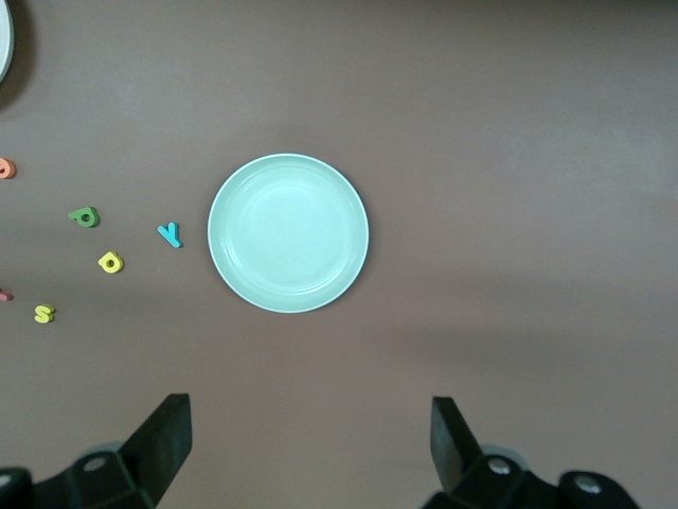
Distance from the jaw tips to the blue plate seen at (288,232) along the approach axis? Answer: 37.1 centimetres.
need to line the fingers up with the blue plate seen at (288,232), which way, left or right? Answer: Left.
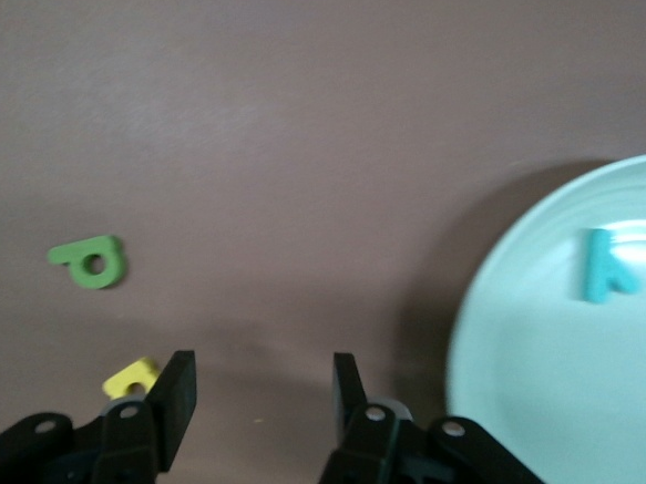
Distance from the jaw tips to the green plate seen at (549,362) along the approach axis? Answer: 3.5 centimetres.
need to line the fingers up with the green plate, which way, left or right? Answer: Right.
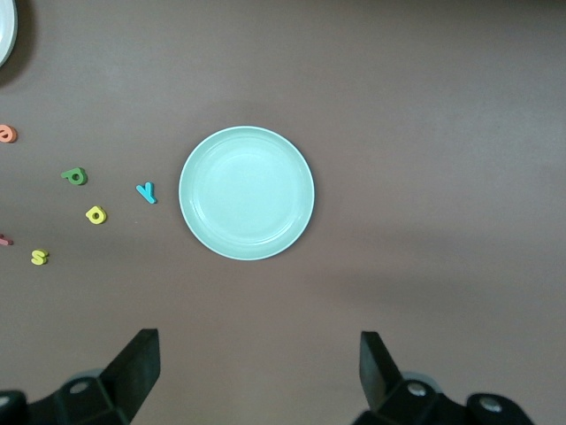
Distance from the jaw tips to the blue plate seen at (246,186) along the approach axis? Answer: 36.5 centimetres.
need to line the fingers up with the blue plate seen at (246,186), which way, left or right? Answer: Left.
